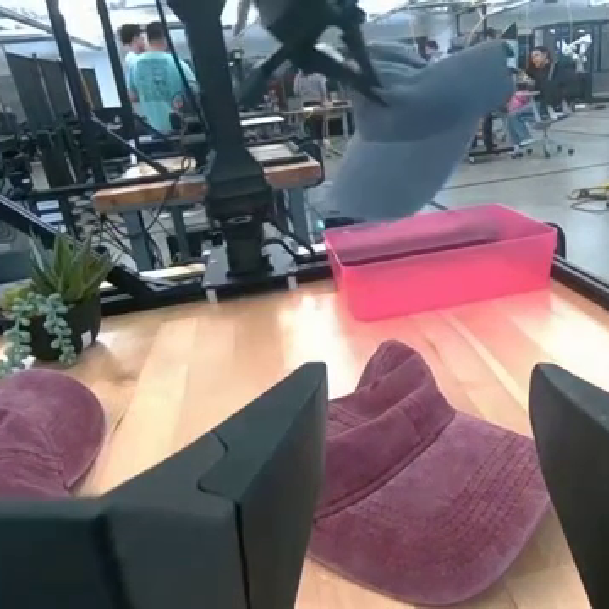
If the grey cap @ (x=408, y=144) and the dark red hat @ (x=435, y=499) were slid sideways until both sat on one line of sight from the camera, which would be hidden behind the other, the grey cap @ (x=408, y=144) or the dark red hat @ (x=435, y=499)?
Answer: The grey cap
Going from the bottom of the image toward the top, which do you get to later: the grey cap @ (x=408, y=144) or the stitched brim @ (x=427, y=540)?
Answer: The grey cap
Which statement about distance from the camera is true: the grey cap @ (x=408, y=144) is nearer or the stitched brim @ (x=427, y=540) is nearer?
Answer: The stitched brim is nearer
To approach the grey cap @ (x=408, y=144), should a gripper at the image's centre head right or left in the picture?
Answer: Right
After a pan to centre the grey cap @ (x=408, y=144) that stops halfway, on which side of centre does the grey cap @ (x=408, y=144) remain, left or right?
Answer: Right
